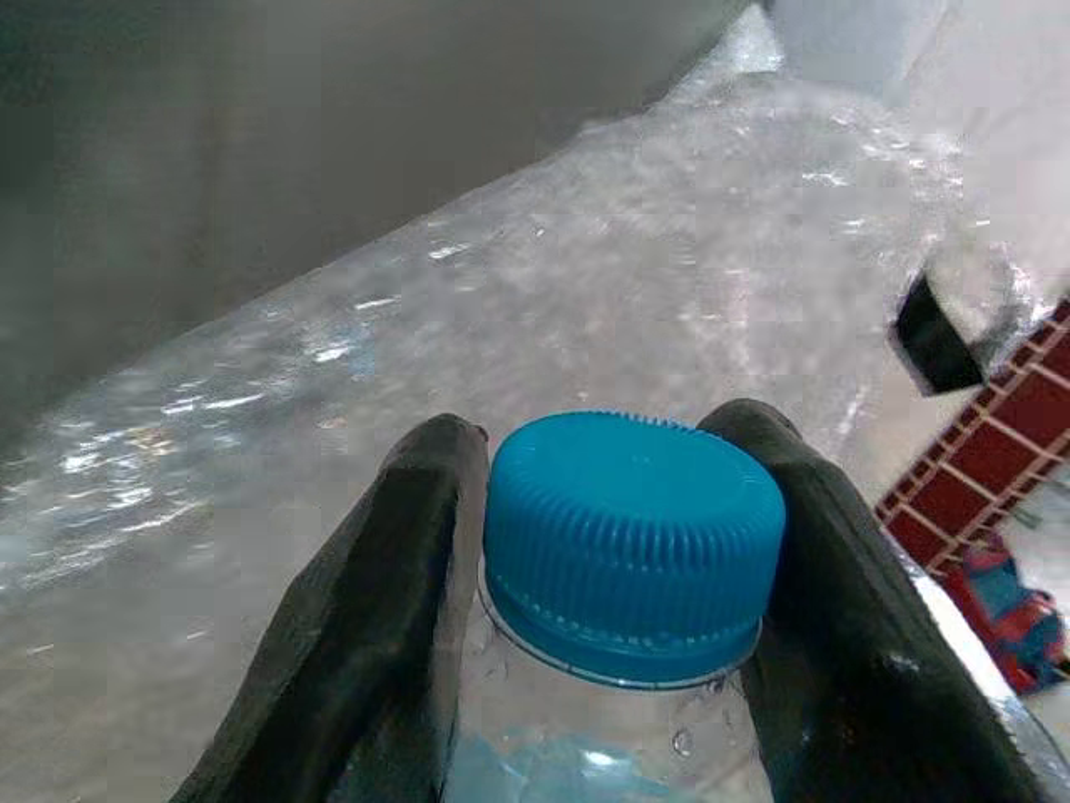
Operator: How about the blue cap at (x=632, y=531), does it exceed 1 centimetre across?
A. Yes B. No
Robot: A
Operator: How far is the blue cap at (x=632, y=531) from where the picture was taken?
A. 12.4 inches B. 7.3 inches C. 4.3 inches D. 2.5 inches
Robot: D
